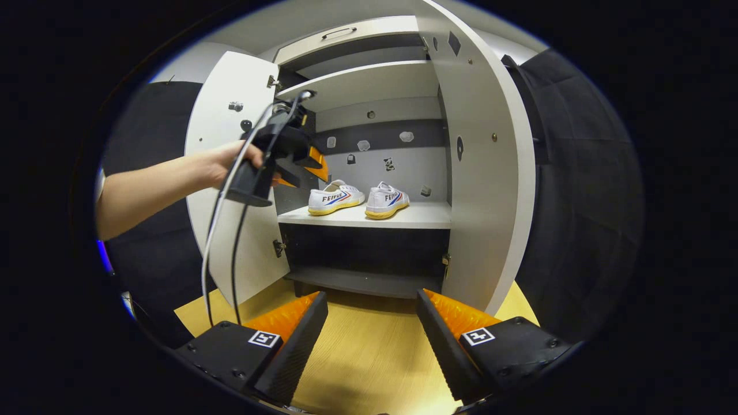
Query: Pixel (373, 242) or pixel (378, 125), farther from camera?
Result: pixel (373, 242)
Query: I want to know how far pixel (305, 289) is from the camera.
Result: 23.4 inches
Query: What is the depth value of pixel (450, 187)?
Result: 19.7 inches
